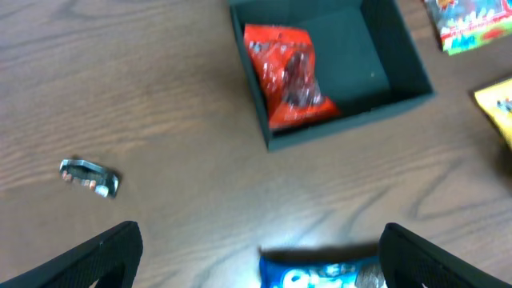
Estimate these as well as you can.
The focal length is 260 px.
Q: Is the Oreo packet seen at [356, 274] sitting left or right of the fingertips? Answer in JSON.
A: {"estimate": "right"}
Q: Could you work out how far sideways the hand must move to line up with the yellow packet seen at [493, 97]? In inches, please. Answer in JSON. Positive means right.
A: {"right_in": 12.6}
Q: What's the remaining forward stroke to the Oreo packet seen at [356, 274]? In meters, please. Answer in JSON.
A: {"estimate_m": 0.128}
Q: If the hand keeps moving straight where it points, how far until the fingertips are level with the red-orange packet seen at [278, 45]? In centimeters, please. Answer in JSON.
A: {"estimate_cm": 29.0}
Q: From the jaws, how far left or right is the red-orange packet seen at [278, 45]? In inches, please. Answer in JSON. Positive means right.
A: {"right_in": 1.0}
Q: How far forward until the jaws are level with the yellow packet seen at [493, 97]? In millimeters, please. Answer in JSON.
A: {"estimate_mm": 272}
